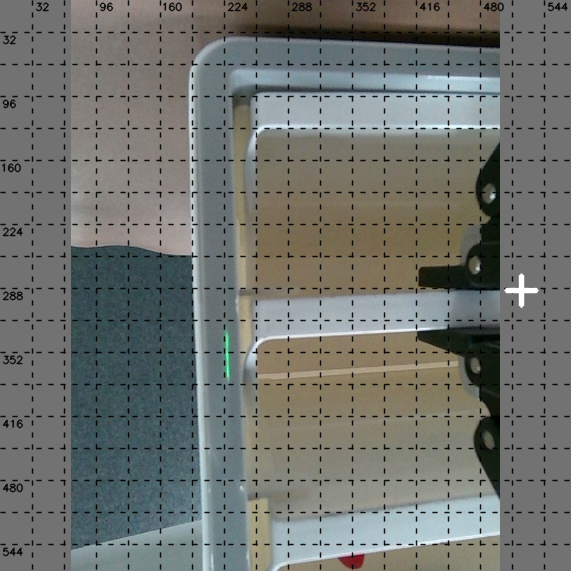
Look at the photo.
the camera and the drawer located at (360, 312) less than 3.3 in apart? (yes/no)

no

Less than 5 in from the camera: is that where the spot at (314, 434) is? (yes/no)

no

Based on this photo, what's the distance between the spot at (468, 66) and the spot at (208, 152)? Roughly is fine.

Around 4 in.

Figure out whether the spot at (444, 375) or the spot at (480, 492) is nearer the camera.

Should be the spot at (480, 492).

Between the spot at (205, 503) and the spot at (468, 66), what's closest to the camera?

The spot at (205, 503) is nearer the lens.

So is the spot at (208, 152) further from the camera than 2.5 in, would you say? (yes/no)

yes

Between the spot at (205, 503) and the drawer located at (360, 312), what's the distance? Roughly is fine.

approx 3 in

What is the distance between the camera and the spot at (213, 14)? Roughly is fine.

It's 5 in away.

